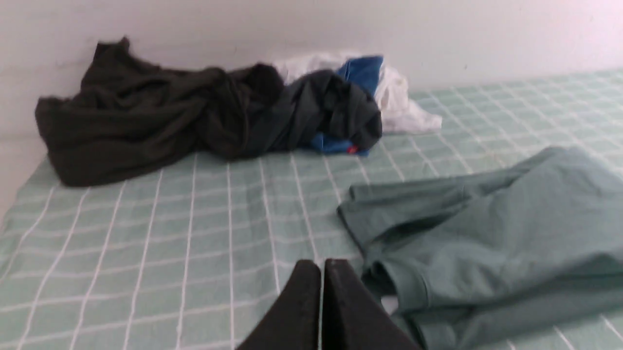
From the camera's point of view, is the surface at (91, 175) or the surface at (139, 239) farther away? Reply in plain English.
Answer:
Farther: the surface at (91, 175)
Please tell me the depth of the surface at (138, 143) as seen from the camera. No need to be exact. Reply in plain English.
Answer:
Looks like 615 mm.
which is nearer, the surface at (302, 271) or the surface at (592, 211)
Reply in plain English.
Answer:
Looks like the surface at (302, 271).
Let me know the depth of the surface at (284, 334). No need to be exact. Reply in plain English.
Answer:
The depth is 79 mm.
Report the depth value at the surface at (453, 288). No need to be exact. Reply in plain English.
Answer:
378 mm.
